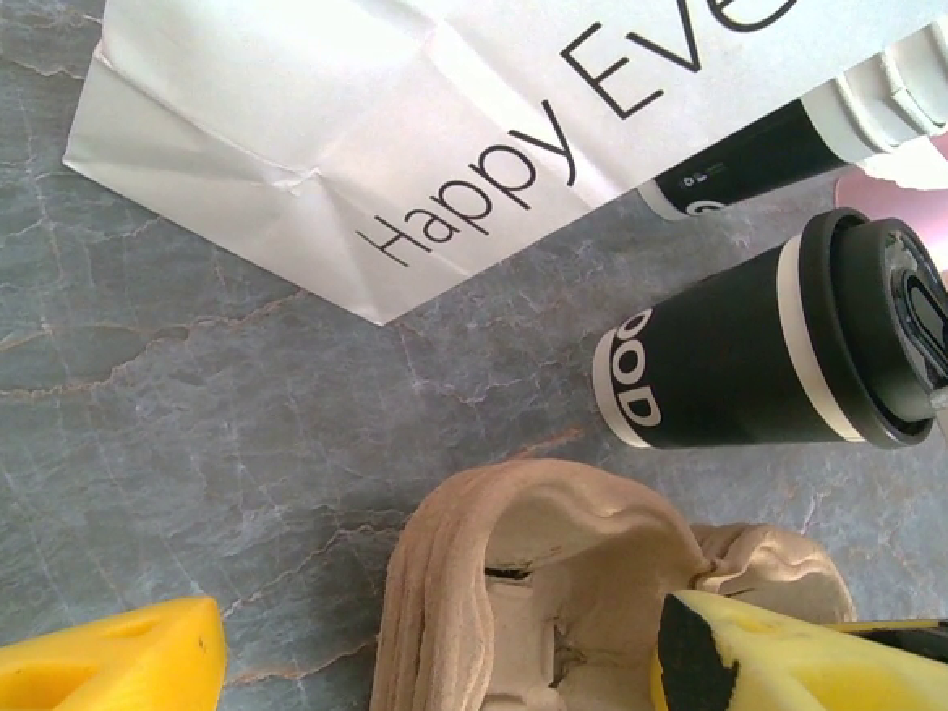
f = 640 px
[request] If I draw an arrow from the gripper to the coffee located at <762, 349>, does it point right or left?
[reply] right
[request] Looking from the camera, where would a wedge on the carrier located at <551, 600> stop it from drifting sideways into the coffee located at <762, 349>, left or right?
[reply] right
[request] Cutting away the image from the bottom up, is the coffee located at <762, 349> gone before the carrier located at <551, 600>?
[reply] no
